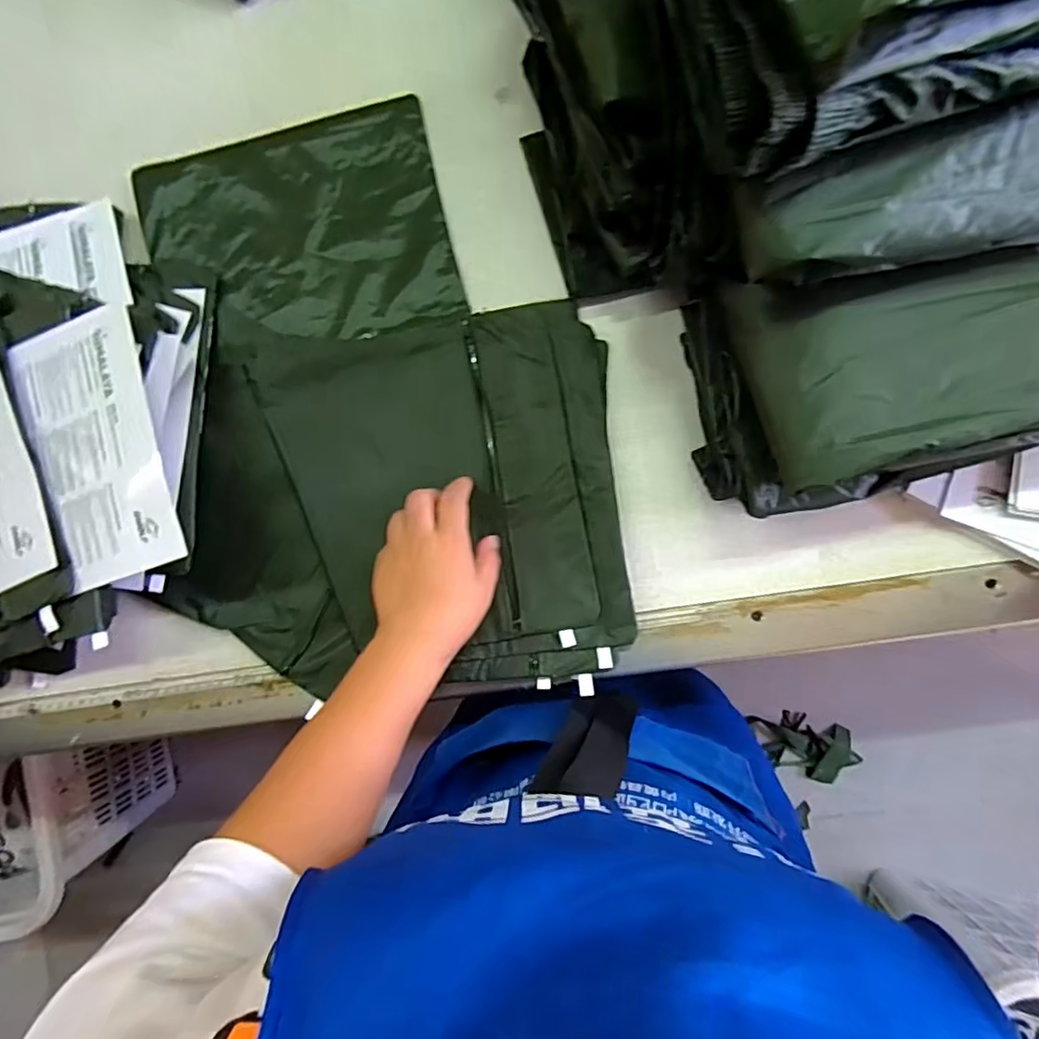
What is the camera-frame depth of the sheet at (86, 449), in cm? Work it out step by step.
Edge pixels: (64, 323), (128, 577)
True span across the view: about 20.1 cm
Apparent span = sqrt((128 - 64)^2 + (577 - 323)^2) = 262 px
Focal length: about 570 px
Distance from the camera = focal length * true span / apparent span = 570 * 20.1 / 262 = 43.7 cm
